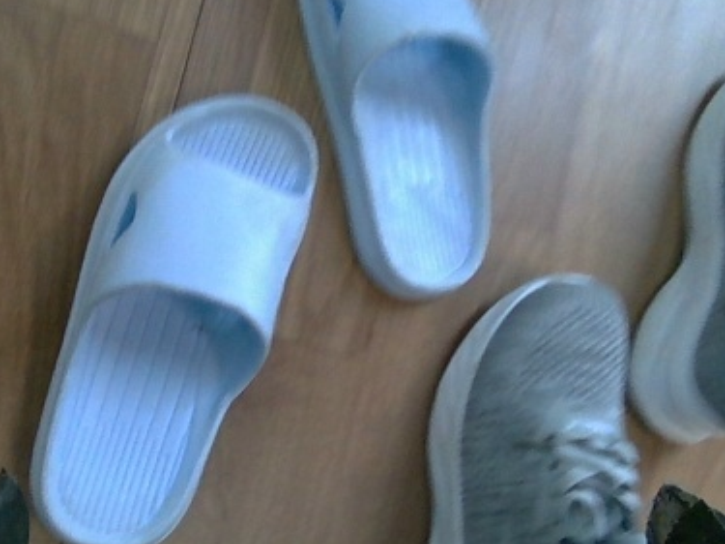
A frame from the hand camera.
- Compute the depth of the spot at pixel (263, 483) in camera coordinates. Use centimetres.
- 38.9 centimetres
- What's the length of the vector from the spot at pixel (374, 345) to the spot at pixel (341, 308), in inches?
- 1.1 inches
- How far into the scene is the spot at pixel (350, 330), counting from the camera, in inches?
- 16.4 inches
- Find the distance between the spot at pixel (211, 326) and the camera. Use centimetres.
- 36.3 centimetres
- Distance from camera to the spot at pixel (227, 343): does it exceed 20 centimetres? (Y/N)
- Y
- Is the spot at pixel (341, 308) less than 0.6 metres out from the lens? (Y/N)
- Y
